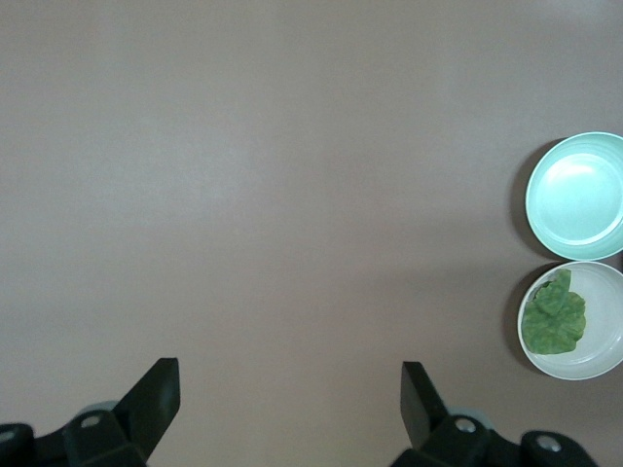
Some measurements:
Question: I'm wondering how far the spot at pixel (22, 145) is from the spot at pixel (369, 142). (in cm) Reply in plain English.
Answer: The estimated distance from the spot at pixel (22, 145) to the spot at pixel (369, 142) is 55.0 centimeters.

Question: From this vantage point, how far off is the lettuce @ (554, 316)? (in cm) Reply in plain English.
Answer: The camera sees the lettuce @ (554, 316) at a depth of 61.0 centimeters.

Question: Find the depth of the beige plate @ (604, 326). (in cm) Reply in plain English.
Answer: The beige plate @ (604, 326) sits 62.0 centimeters from the camera.

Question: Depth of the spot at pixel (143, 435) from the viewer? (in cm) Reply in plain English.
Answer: The estimated depth of the spot at pixel (143, 435) from the camera is 12.0 centimeters.

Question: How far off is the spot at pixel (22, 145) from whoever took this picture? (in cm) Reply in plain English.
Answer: The spot at pixel (22, 145) has a depth from the camera of 59.4 centimeters.

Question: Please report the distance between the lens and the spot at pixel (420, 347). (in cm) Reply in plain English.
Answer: Seen from the camera, the spot at pixel (420, 347) lies at a depth of 63.1 centimeters.

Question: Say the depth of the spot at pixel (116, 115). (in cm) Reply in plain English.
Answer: The distance between the lens and the spot at pixel (116, 115) is 58.9 centimeters.

